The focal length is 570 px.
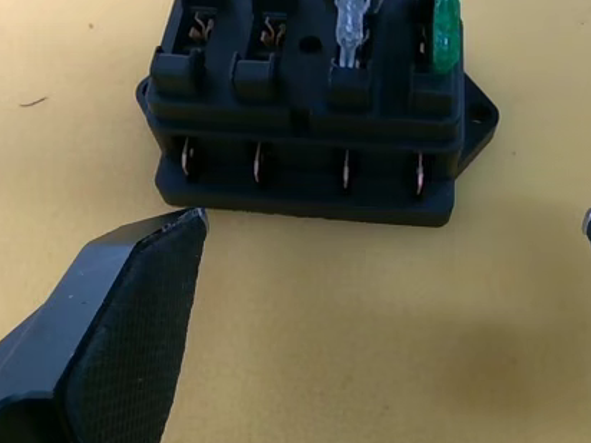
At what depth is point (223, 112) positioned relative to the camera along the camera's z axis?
110 mm

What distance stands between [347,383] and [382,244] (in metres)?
0.030

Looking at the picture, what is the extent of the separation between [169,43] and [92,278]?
6.3 cm

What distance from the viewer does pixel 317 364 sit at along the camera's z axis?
116 millimetres

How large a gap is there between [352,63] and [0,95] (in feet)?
0.314

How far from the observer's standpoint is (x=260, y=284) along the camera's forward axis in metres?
0.124

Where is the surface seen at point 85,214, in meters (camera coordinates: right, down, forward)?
(-0.048, -0.002, 0.134)

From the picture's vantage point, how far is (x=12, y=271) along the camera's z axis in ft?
0.426

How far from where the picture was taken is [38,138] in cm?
14.2

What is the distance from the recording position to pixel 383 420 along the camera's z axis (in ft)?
0.363

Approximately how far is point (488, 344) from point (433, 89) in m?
0.052

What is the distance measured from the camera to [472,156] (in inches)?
4.99

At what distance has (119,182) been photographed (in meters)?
0.137

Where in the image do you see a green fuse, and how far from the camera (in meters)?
(439,30), 0.099 meters

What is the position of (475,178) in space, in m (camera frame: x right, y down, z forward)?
(0.042, -0.010, 0.127)
